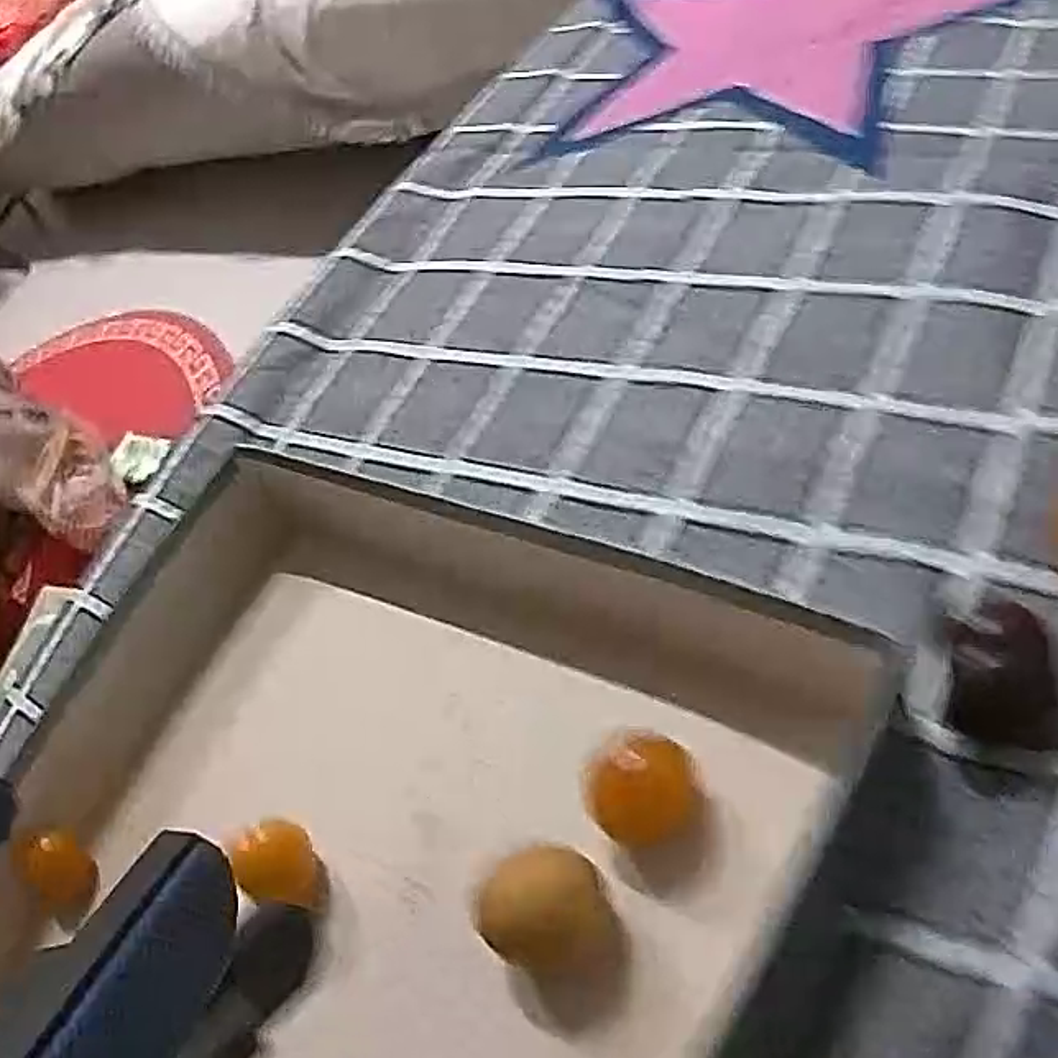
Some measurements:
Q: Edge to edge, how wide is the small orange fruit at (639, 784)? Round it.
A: 2 centimeters.
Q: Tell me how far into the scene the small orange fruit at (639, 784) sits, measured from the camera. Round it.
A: 19 centimeters.
